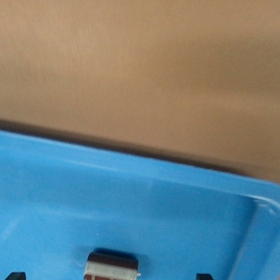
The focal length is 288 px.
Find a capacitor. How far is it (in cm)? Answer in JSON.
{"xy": [109, 272], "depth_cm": 25.6}
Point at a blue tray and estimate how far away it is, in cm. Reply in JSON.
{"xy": [260, 221], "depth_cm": 23.7}
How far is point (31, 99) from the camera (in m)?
0.226
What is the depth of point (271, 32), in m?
0.189
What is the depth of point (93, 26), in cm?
20.0
